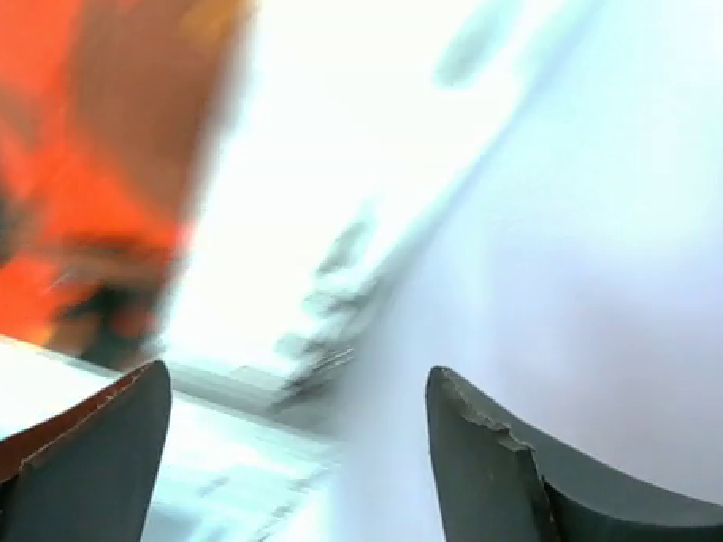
Depth reading at the trousers located at 3,127, in cm?
Answer: 19.0 cm
Estimate how far from the lens pixel 525,319 is. Use cm.
Answer: 21.6 cm
how far away is pixel 192,164 from the camera in this shot
Use cm.
Answer: 20.5 cm
At what distance from the camera does pixel 105,436 appear, in cm?
Answer: 10.1 cm
